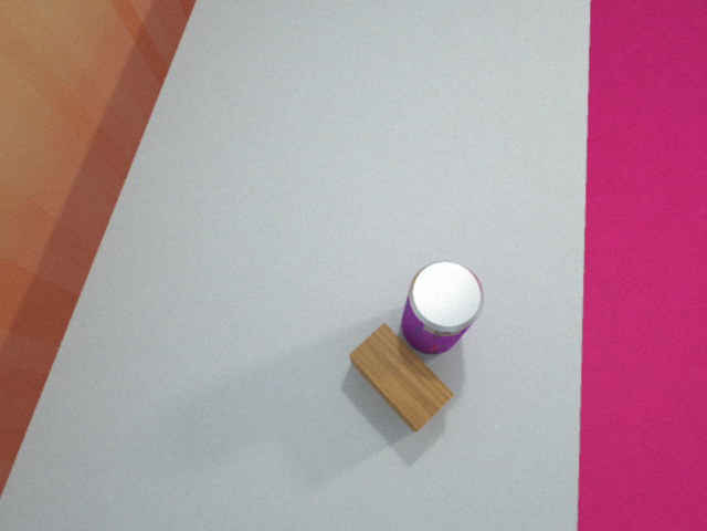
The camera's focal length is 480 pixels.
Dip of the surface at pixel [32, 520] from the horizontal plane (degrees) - 0 deg
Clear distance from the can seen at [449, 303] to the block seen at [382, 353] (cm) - 1.2cm
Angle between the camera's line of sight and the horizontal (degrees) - 70 deg
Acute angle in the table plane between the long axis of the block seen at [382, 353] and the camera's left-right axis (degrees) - 48 deg
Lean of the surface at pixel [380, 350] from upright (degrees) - 90 deg
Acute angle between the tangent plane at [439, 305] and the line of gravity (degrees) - 90 deg
